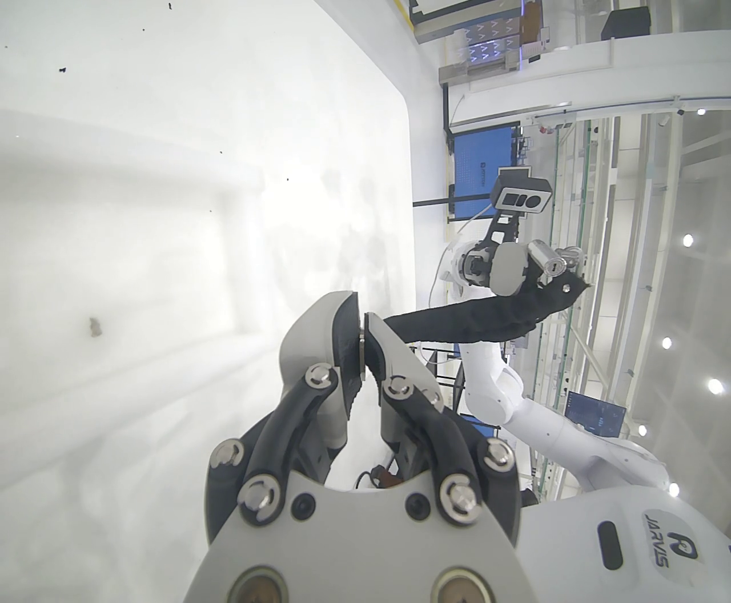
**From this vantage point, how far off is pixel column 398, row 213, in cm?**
66.6cm

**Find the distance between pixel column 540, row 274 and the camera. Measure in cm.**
26.2cm

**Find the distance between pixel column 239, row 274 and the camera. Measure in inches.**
10.5in

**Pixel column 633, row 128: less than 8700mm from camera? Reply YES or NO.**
YES

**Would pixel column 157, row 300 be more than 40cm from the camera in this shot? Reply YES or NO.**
NO

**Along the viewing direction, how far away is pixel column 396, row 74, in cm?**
239.1cm

